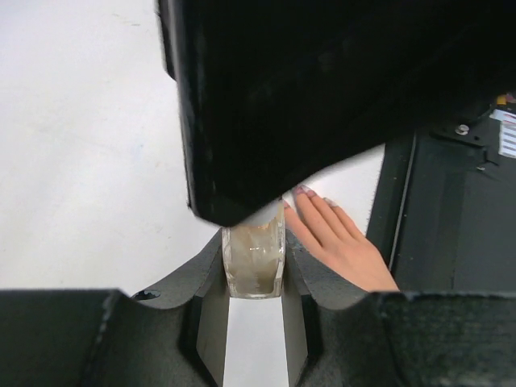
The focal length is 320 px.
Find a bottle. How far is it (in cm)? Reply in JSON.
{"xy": [253, 245], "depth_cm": 10.3}
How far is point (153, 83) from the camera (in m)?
0.45
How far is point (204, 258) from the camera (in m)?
0.11
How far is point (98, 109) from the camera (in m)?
0.43
